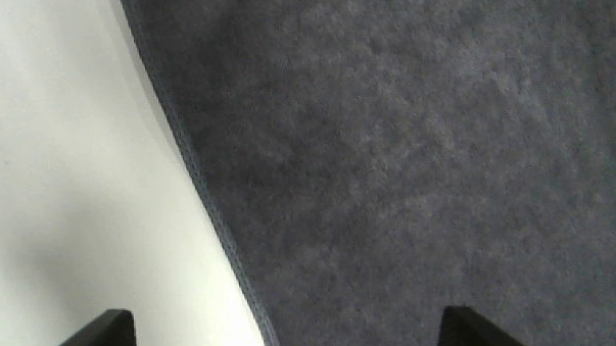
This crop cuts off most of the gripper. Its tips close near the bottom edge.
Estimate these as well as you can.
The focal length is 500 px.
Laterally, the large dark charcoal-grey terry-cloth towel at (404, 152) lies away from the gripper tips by 6 cm to the right.
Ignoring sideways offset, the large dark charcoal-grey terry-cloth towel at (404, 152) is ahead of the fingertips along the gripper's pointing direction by 13 cm.
